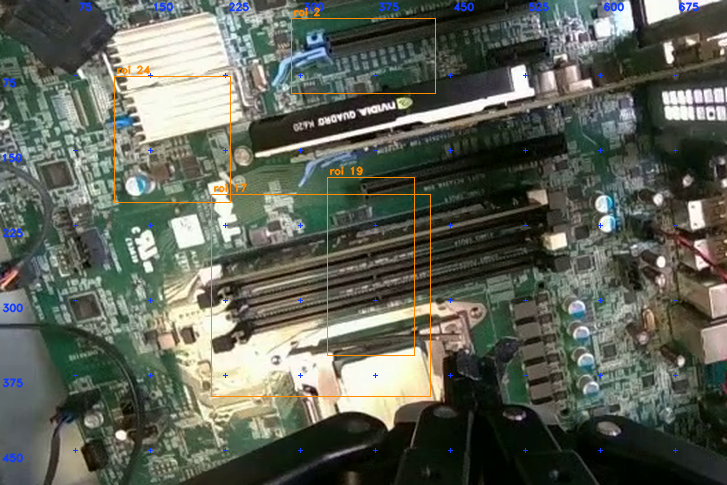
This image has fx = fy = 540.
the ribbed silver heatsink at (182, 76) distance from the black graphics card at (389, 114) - 10 centimeters
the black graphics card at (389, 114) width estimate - 1 centimeter
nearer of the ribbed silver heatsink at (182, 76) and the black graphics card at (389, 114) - The black graphics card
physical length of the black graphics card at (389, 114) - 9 centimeters
